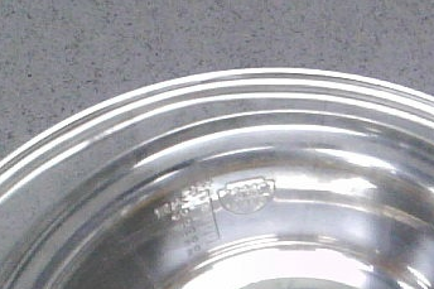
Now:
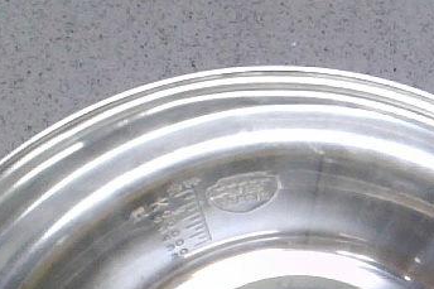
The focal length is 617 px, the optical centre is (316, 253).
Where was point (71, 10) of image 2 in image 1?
[94, 58]
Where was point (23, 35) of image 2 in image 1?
[52, 79]
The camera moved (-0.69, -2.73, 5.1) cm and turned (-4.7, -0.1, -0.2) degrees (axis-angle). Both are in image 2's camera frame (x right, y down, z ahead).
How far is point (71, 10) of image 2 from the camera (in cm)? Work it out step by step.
Match in image 1: (94, 58)
Lens distortion: small
Corrected for the turn = (94, 58) rotated by (4.7, 0.1, 0.2) degrees = (89, 0)
Disparity in x = 89 - 71 = 18 px
Pixels from centre = 89 - 316 = -227 px
Depth = (focal length * move right - pixels from centre * move ahead) / disparity = (617 * (-0.69) - (-227) * 5.1) / 18 = (-425.73 - (-1157.7)) / 18 = 731.97 / 18 = 40.7 cm
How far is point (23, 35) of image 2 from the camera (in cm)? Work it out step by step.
Match in image 1: (52, 79)
Lens distortion: small
Corrected for the turn = (52, 79) rotated by (4.7, 0.1, 0.2) degrees = (47, 22)
Disparity in x = 47 - 23 = 24 px
Pixels from centre = 47 - 316 = -269 px
Depth = (focal length * move right - pixels from centre * move ahead) / disparity = (617 * (-0.69) - (-269) * 5.1) / 24 = (-425.73 - (-1371.9)) / 24 = 946.17 / 24 = 39.4 cm
